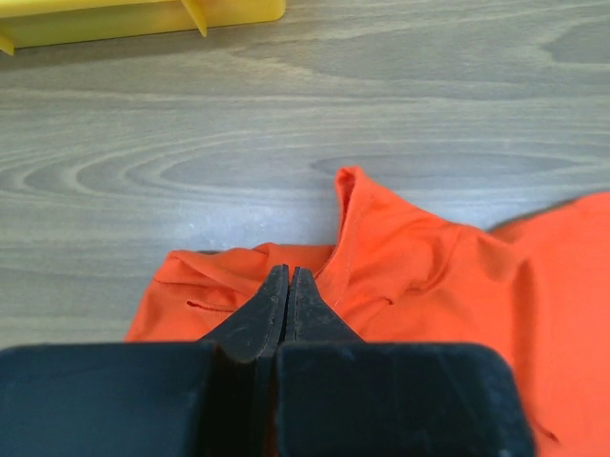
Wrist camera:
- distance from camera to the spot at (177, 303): 21.9 cm
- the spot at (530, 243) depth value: 21.3 cm
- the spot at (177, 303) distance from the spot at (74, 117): 14.0 cm
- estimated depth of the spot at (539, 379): 21.0 cm
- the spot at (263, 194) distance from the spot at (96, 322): 13.4 cm
